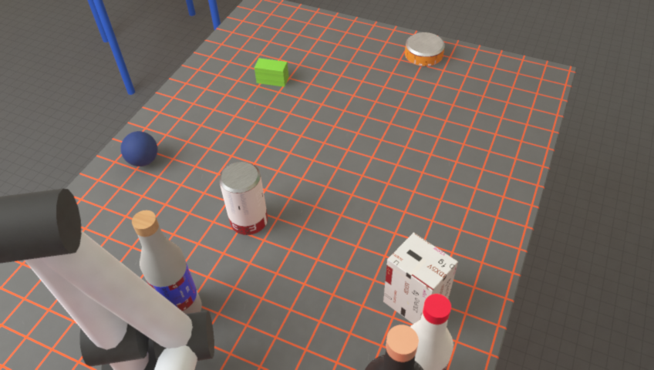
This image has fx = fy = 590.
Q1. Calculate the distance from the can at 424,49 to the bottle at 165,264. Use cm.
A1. Approx. 76 cm

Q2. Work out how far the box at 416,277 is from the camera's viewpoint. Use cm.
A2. Approx. 81 cm

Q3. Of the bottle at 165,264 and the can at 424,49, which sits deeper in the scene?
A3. The can

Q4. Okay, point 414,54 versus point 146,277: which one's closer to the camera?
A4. Point 146,277

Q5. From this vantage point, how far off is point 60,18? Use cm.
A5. Approx. 258 cm

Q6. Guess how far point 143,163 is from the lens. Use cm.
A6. Approx. 109 cm

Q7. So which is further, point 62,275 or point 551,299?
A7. Point 551,299

